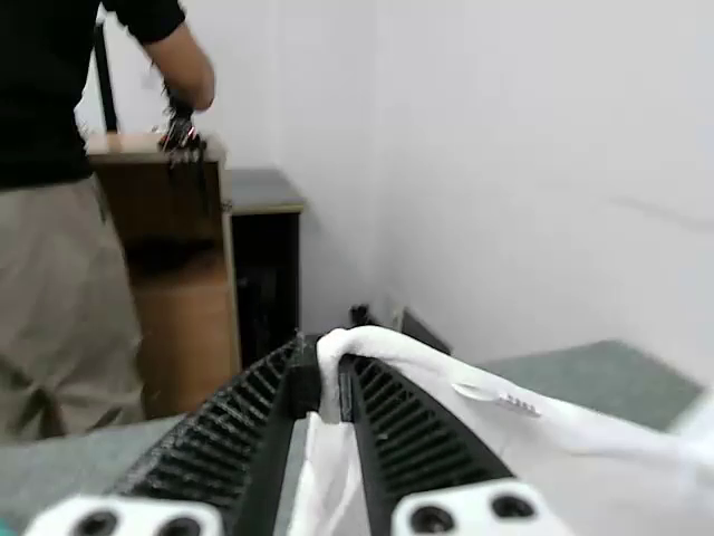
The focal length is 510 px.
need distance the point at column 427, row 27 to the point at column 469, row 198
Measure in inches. 17.2 in.
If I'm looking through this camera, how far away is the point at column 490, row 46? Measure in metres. 1.029 m.
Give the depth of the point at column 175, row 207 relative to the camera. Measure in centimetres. 133.4 cm.
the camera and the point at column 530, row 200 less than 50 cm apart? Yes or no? No.
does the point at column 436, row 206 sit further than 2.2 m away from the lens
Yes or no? No.
